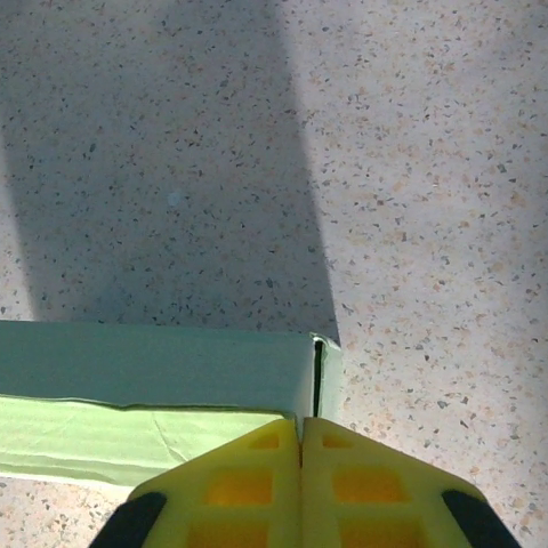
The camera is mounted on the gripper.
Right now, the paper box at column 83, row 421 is 6 centimetres from the gripper tips.
